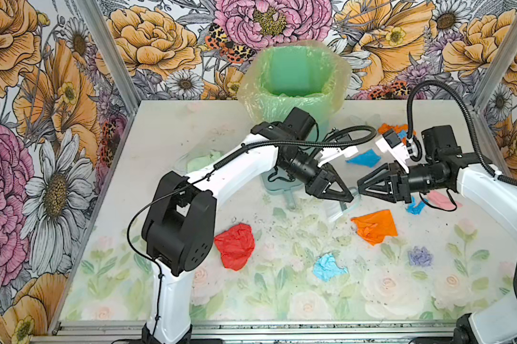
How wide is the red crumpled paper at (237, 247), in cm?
8.7
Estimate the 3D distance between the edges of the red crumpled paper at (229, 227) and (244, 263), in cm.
9.5
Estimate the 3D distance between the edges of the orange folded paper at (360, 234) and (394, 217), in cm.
10.9
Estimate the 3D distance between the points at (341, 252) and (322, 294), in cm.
11.3
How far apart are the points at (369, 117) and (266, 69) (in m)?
0.401
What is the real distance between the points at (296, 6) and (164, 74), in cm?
48.8
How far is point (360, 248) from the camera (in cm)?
91.2
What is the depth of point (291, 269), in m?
0.875
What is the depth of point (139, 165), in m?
1.059
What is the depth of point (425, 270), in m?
0.876
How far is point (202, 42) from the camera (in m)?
1.082
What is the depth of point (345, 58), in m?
1.132
